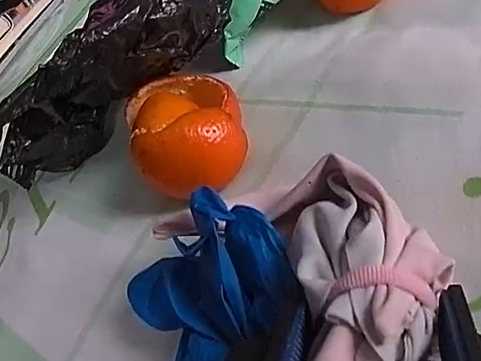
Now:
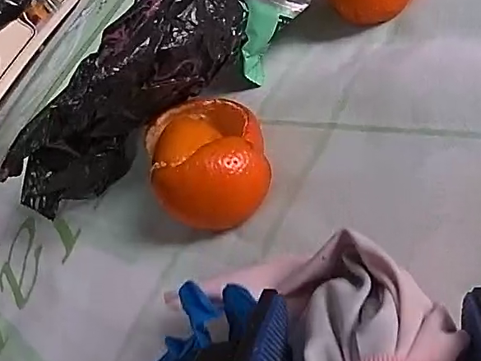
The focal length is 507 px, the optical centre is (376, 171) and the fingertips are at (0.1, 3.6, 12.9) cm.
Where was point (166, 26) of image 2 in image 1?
out of view
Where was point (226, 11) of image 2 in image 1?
out of view
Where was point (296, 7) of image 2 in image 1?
out of view
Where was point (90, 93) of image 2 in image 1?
[78, 55]
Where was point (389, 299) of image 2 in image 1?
[375, 216]
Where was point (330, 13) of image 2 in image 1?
[310, 2]
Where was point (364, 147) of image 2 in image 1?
[340, 123]
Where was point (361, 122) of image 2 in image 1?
[338, 101]
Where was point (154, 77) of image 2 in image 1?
[141, 45]
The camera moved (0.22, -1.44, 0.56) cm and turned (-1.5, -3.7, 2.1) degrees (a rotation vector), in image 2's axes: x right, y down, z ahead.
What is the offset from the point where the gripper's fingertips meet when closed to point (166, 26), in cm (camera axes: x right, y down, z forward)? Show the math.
In image 1: out of view, so can't triangulate
Estimated depth ≈ 17.1 cm
Right of the camera ≈ -7.8 cm
Down from the camera ≈ -5.4 cm
From the fingertips = (right, down, depth) - fingertips = (-7.8, -5.4, 17.1) - (0.1, 3.6, 12.9) = (-7.9, -9.0, 4.2) cm
Would closing now pinch that exact spot? no
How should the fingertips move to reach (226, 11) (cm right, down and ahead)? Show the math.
In image 1: out of view, so can't triangulate
Estimated depth ≈ 19.3 cm
Right of the camera ≈ -6.1 cm
Down from the camera ≈ -6.5 cm
From the fingertips = (right, down, depth) - fingertips = (-6.1, -6.5, 19.3) - (0.1, 3.6, 12.9) = (-6.2, -10.1, 6.4) cm
Would closing now pinch that exact spot? no
